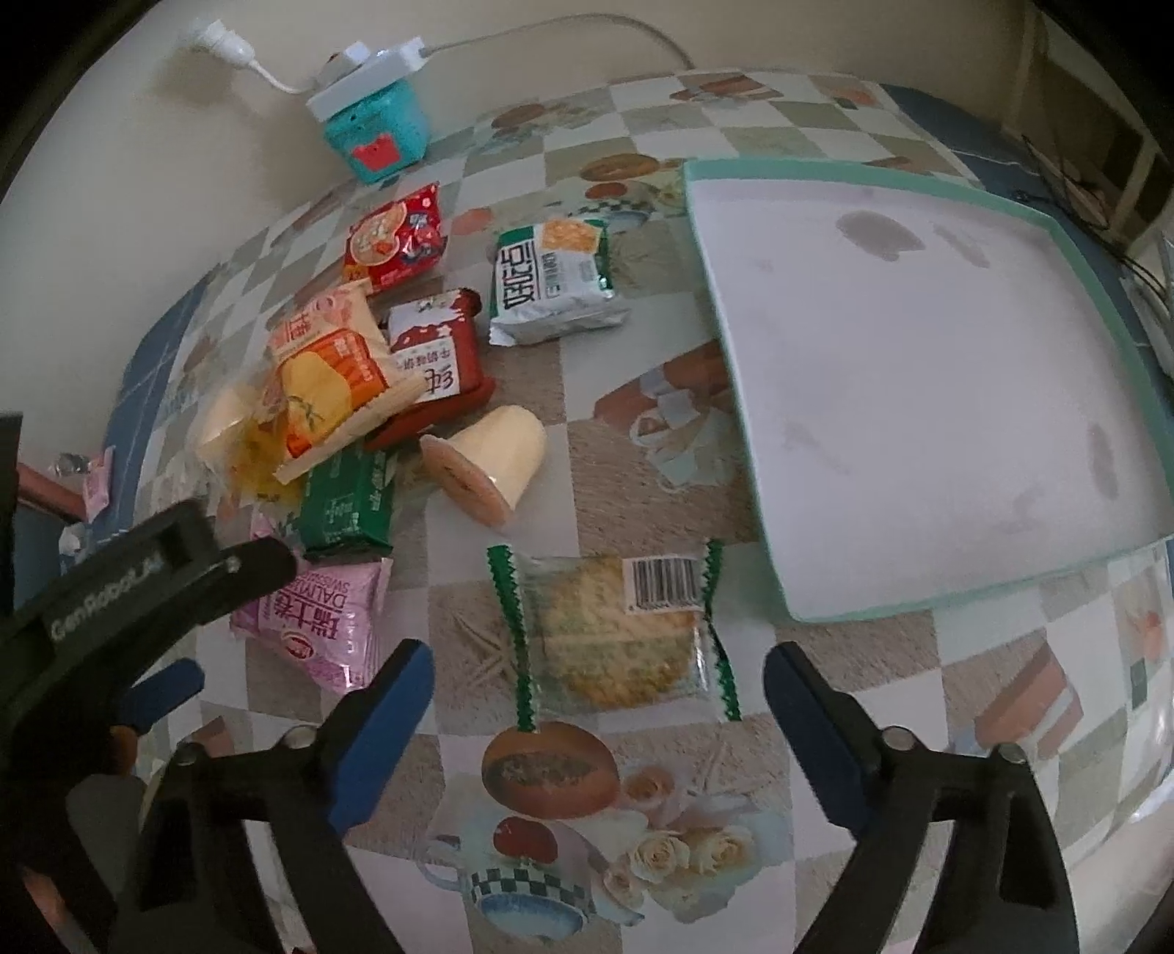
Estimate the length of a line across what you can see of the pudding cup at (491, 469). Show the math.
Actual span ≈ 3.6 cm
Edge pixels: (474, 423), (511, 520)
Span in pixels = √((511 - 474)² + (520 - 423)²) = 104 px
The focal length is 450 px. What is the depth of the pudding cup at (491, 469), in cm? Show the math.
Distance = focal length · actual span / span in pixels = 450 · 3.6 / 104 = 15.6 cm
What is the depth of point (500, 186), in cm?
25.1
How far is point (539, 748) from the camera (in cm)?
15.0
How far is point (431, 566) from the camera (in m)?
0.179
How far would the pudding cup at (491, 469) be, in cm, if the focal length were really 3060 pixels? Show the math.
Distance = focal length · actual span / span in pixels = 3060 · 3.6 / 104 = 105.9 cm
